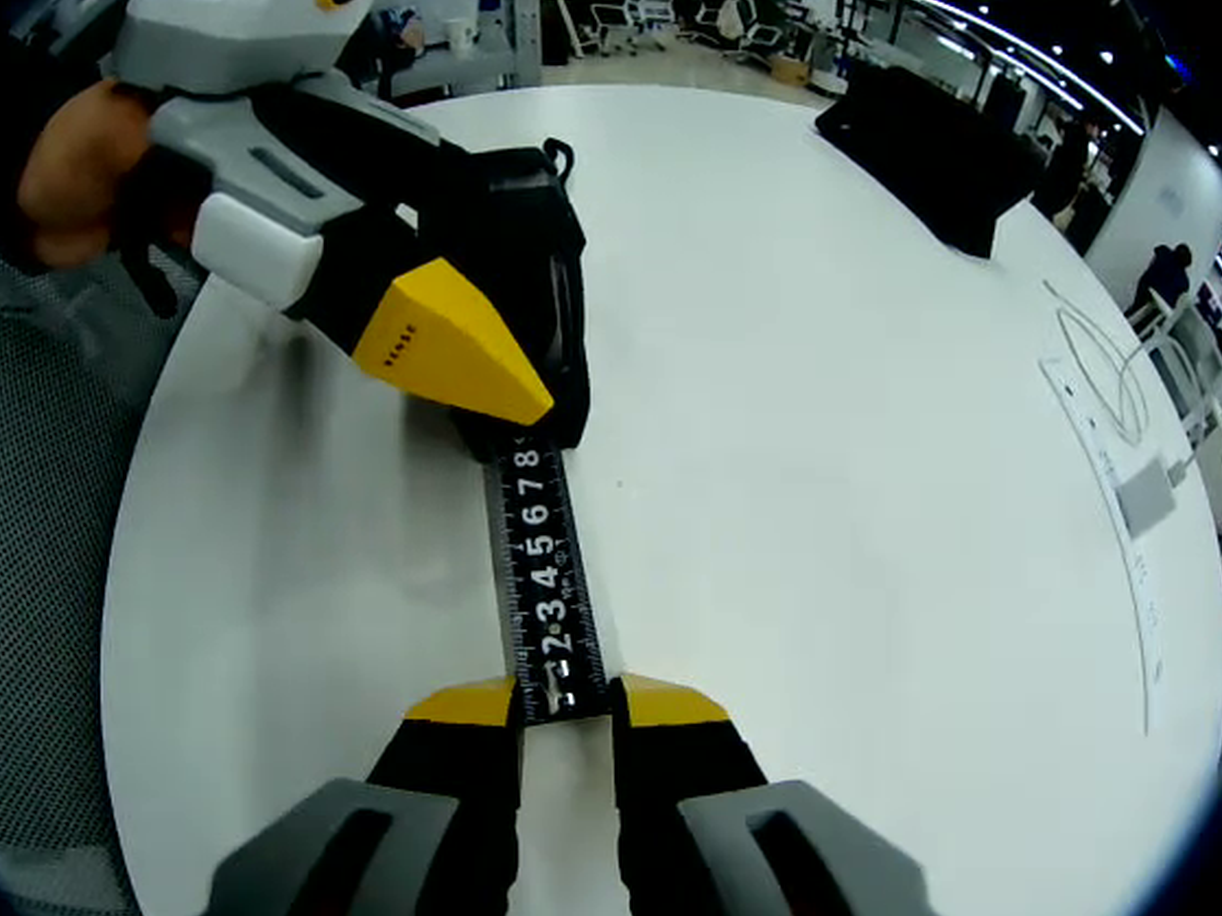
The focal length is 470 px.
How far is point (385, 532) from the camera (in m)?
0.150
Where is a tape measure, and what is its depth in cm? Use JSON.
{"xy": [543, 589], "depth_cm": 12.2}
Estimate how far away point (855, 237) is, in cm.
23.8
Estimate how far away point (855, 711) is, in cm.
11.2
